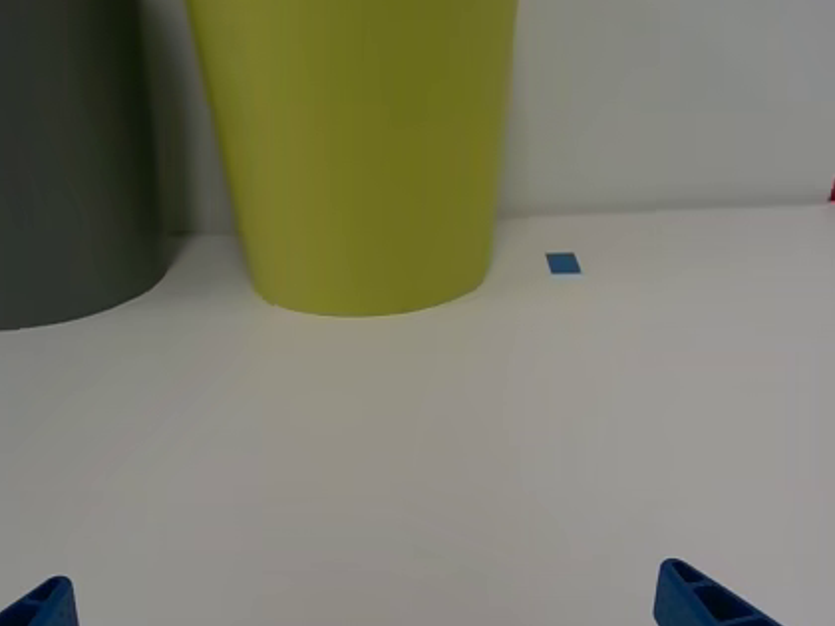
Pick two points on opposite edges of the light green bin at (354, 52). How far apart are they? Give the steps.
Real size ≈ 16.7 cm
Edges: (206, 82), (510, 78)
Apparent size = √((510 − 206)² + (82 − 78)²) = 304 px
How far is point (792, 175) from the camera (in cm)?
58.2
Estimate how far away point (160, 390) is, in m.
0.39
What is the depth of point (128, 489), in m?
0.32
